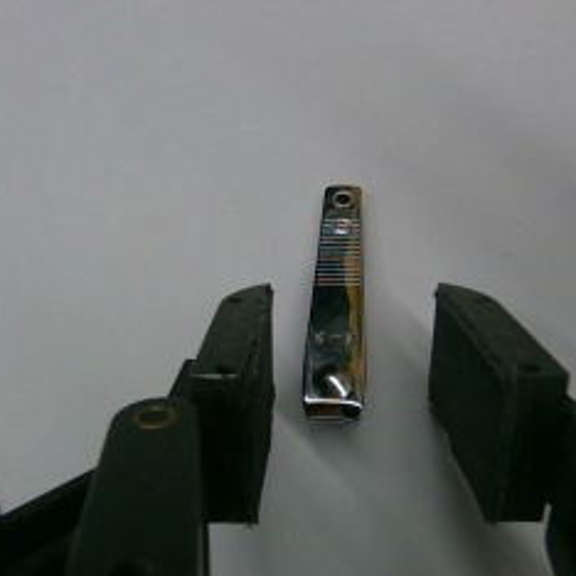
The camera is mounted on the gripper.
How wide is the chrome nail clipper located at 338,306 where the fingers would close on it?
1.1 cm
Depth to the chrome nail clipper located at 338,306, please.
11.2 cm
